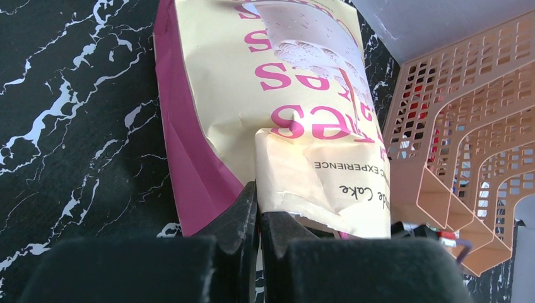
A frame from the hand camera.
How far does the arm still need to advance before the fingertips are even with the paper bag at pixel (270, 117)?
1.9 centimeters
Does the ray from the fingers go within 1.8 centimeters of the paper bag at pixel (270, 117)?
No
